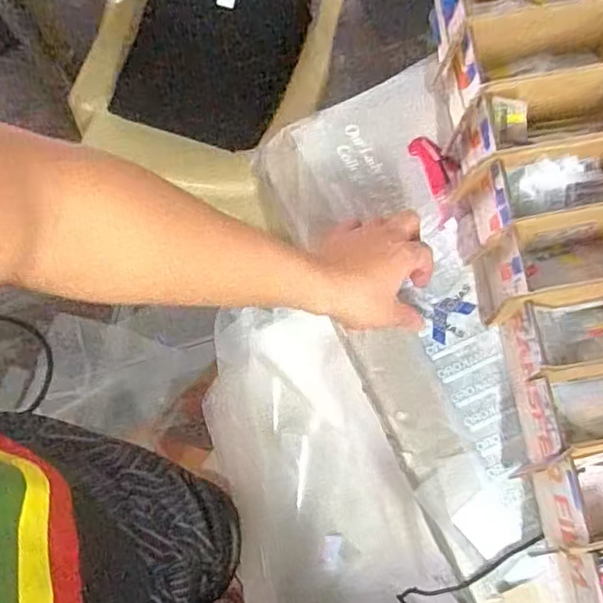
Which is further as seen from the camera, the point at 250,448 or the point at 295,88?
the point at 295,88

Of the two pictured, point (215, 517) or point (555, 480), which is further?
point (215, 517)

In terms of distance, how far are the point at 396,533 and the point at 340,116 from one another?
2.039 ft

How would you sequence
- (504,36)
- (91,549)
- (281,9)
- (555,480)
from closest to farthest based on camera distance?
(91,549)
(555,480)
(504,36)
(281,9)

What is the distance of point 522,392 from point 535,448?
0.049 metres

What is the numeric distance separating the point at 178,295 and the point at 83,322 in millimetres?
1091

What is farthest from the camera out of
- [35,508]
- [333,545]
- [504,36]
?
[333,545]

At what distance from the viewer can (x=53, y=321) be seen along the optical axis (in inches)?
55.90

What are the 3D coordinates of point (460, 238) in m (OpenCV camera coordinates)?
(0.155, -0.058, 0.612)

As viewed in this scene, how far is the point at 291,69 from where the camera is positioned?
45.21 inches

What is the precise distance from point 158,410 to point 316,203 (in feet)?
2.745

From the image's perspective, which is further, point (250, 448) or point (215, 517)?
point (250, 448)

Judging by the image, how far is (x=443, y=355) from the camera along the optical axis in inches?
22.18

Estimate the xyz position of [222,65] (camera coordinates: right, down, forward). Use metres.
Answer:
(-0.137, -0.406, 1.158)

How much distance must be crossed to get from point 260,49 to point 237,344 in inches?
20.31

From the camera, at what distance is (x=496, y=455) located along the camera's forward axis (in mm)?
529

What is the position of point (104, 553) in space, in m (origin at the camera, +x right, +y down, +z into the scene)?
(-0.126, 0.162, 0.379)

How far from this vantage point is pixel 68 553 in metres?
0.286

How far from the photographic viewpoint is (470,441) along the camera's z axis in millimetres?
533

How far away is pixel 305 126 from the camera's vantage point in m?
0.643

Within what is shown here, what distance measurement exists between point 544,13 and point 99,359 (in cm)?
110.6

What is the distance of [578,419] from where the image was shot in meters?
0.502

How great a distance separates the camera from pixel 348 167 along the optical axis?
633mm
